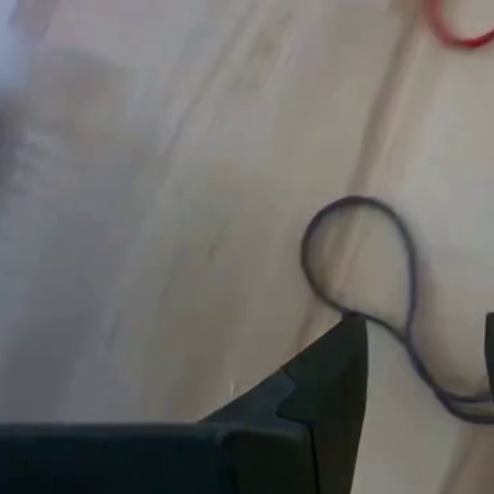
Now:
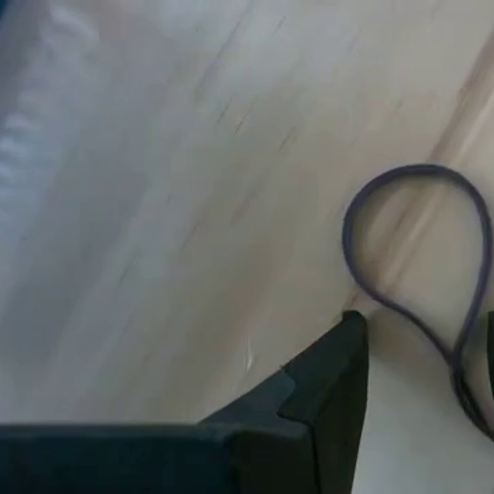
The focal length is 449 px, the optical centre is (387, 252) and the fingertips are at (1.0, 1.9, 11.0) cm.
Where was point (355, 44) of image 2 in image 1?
[276, 122]
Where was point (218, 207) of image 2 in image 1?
[190, 255]
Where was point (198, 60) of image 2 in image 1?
[154, 151]
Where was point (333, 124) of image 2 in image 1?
[272, 179]
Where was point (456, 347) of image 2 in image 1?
[405, 331]
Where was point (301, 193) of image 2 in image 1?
[258, 233]
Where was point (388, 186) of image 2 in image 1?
[328, 216]
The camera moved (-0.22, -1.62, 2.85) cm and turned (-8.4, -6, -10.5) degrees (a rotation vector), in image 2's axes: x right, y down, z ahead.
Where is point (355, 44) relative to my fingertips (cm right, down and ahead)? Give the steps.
Match in image 1: (276, 122)
Lens distortion: small
Corrected for the turn = (276, 122) rotated by (8.4, 6, 10.5) degrees = (352, 35)
Disparity in y = 35 - 44 = -9 px, too small to triangulate
Depth by eye ≈ 10.5 cm
Right of the camera = (x - centre x) × depth / focal length = (355 - 387) × 10.5 / 449 = -0.7 cm
Down from the camera = (y - centre y) × depth / focal length = (44 - 252) × 10.5 / 449 = -4.9 cm
From the fingertips = (right, down, depth) - fingertips = (-0.7, -4.9, 10.5) - (1.0, 1.9, 11.0) = (-1.7, -6.8, -0.5) cm
Is that point where the fingertips would close? no
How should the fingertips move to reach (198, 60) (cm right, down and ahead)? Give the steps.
Match in image 1: (154, 151)
Lens distortion: small
Corrected for the turn = (154, 151) rotated by (8.4, 6, 10.5) degrees = (229, 48)
Disparity in x = 229 - 198 = 31 px
Pixels from centre = 229 - 387 = -158 px
Depth = (focal length × move right - pixels from centre × move ahead) / disparity = (449 × (-0.22) - (-158) × 2.85) / 31 = (-98.78 - (-450.3)) / 31 = 351.52 / 31 = 11.3 cm
Right of the camera = (x - centre x) × depth / focal length = (198 - 387) × 11.3 / 449 = -4.8 cm
Down from the camera = (y - centre y) × depth / focal length = (60 - 252) × 11.3 / 449 = -4.8 cm
From the fingertips = (right, down, depth) - fingertips = (-4.8, -4.8, 11.3) - (1.0, 1.9, 11.0) = (-5.8, -6.7, 0.3) cm
Is that point where the fingertips would close? no
